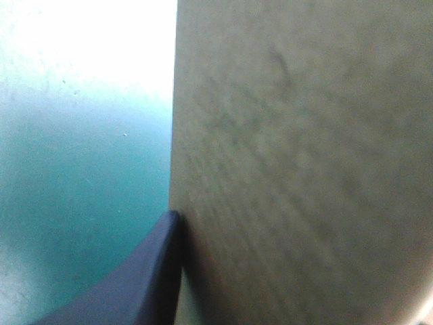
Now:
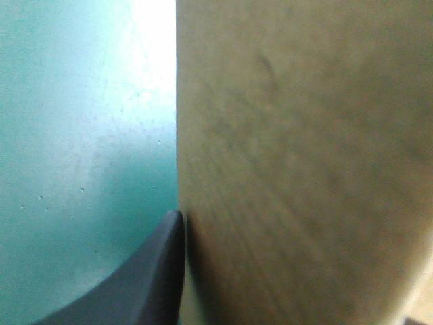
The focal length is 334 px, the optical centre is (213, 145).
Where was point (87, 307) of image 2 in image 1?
on the gripper
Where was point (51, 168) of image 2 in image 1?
out of view
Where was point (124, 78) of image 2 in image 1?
out of view
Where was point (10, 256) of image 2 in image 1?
out of view
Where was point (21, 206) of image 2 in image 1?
out of view
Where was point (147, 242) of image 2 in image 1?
on the gripper
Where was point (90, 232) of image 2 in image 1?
out of view
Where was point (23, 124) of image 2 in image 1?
out of view
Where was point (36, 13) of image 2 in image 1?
out of view
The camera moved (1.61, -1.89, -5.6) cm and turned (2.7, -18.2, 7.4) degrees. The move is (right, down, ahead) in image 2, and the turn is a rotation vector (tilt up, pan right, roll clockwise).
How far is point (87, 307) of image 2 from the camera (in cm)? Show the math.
Same point in image 1: it moves with the camera, so can't triangulate
Depth by eye: about 6.3 cm
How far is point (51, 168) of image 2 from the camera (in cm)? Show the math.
Same point in image 1: out of view, so can't triangulate
Depth by eye: about 27.5 cm
